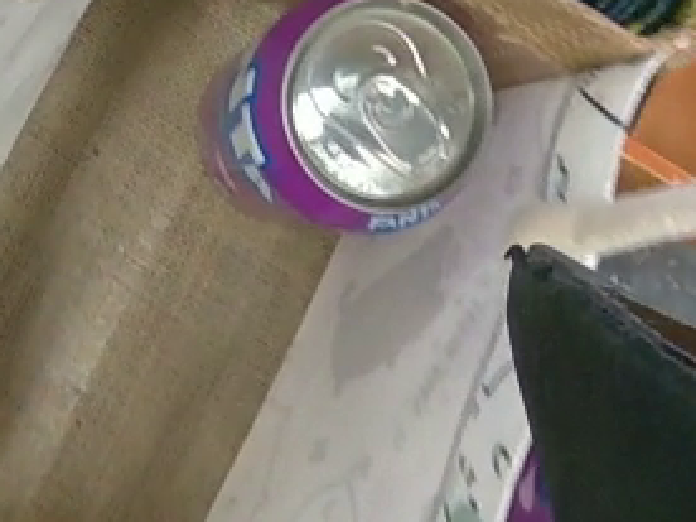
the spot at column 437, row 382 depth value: 25.3 centimeters.
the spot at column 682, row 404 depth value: 9.9 centimeters.
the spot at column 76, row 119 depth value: 32.7 centimeters.
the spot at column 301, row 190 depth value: 24.2 centimeters.
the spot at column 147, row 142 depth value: 33.5 centimeters.
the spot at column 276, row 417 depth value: 33.5 centimeters.
